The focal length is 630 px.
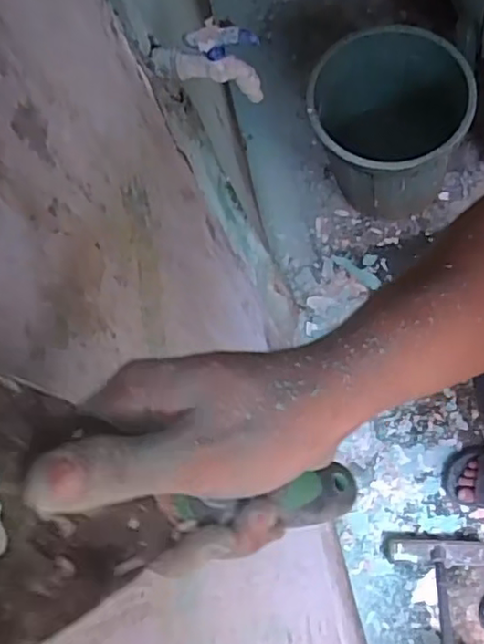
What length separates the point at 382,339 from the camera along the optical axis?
0.264m

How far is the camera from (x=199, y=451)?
0.729 feet

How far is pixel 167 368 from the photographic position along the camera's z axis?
0.778 feet

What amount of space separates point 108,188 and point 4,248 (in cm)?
16.1

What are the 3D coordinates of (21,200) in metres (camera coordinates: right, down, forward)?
(-0.092, -0.053, 0.304)

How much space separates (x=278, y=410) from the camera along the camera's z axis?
0.766 feet

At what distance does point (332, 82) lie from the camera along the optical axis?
1.447 m

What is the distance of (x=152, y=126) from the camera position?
0.635 m

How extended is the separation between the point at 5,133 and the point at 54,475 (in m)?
0.173

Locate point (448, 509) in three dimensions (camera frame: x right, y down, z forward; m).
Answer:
(0.481, 0.433, 1.368)

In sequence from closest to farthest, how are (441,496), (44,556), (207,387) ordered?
(44,556) < (207,387) < (441,496)

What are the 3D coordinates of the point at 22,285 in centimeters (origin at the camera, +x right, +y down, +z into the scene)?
(-8.6, -1.5, 28.4)

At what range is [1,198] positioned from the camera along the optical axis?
0.285 m

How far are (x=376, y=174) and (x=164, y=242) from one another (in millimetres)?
840

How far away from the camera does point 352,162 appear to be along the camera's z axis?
1.266 meters

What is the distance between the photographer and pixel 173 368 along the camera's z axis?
23.7 cm

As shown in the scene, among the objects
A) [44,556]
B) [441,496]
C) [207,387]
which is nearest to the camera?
[44,556]

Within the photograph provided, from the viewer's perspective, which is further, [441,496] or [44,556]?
[441,496]

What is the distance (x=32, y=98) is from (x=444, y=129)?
4.671 feet

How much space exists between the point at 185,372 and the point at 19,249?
10.4cm

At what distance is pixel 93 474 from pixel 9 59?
0.222 metres

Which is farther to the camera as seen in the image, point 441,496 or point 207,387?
point 441,496
